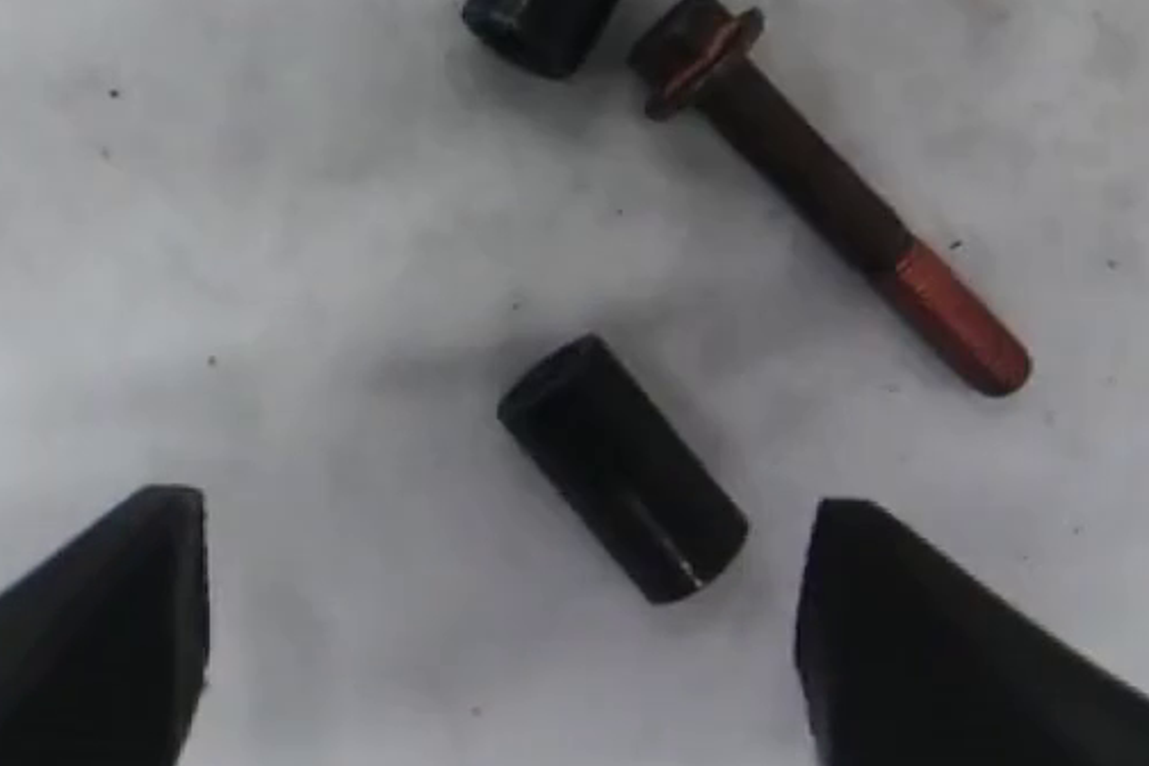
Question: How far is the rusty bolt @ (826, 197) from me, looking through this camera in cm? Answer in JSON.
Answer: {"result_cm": 16.2}

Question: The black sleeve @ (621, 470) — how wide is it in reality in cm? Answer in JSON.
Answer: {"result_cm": 1.7}

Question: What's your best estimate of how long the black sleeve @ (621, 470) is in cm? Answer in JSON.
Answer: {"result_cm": 3.7}

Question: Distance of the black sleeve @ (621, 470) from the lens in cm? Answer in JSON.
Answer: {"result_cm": 15.0}

